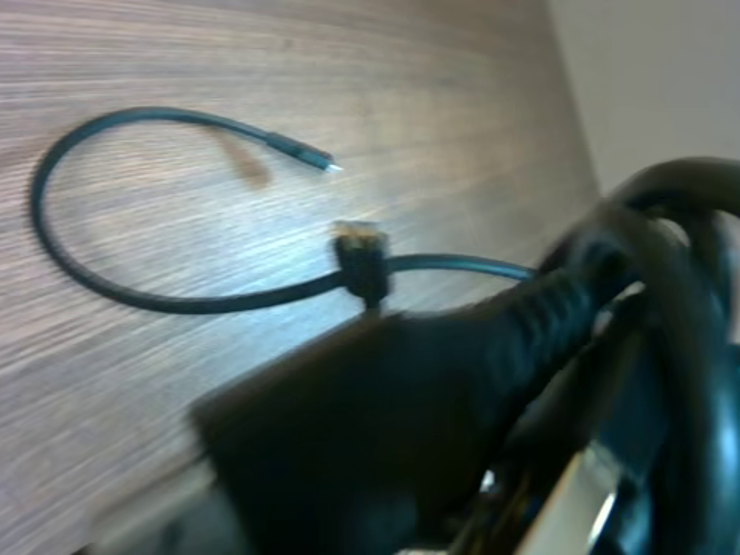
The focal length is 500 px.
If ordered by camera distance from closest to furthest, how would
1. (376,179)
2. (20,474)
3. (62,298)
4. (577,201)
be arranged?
1. (20,474)
2. (62,298)
3. (376,179)
4. (577,201)

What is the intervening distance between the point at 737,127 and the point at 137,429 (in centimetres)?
83.9

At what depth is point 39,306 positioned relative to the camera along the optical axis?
214 millimetres

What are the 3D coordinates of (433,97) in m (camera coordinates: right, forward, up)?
(0.061, 0.470, 0.170)

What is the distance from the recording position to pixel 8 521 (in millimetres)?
196

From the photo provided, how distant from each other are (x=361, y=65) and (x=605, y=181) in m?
0.587

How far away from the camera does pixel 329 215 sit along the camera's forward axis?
1.126 ft

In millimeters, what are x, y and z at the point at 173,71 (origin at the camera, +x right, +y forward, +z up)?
(-105, 277, 110)

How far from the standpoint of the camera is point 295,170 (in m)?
0.328

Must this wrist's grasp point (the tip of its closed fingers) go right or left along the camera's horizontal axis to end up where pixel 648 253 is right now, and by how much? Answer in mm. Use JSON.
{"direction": "right", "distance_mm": 38}

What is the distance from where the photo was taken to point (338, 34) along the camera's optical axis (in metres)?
0.382

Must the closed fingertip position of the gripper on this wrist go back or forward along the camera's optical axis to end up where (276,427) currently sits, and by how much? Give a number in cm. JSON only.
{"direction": "back", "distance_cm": 3.1}

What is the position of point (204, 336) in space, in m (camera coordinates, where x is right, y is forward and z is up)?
(-0.084, 0.264, -0.030)

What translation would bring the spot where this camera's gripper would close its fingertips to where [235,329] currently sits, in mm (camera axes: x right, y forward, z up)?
(-80, 182, 6)

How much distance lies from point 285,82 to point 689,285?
31.1cm

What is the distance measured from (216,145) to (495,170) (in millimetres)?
338

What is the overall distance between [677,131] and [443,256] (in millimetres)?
558

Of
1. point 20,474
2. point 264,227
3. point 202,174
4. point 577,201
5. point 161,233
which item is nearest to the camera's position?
point 20,474

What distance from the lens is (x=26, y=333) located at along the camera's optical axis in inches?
8.26

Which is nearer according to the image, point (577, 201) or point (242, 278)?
point (242, 278)

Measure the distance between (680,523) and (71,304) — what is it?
23.3 centimetres

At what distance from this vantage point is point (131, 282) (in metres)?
0.242

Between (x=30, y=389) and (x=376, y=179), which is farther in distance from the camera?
(x=376, y=179)

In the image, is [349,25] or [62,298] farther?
[349,25]

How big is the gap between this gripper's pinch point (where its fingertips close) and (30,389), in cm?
18.1

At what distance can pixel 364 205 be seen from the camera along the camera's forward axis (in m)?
0.371

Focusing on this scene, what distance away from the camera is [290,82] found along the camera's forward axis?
33.8cm
